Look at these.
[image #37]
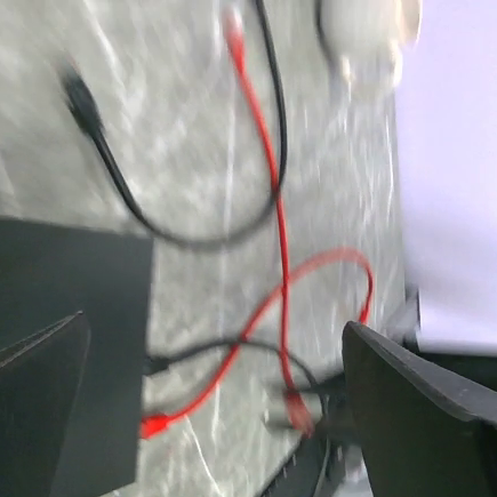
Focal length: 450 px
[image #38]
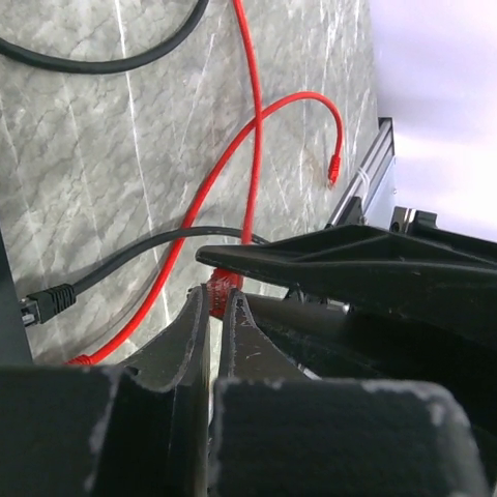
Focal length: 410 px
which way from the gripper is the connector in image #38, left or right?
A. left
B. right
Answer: A.
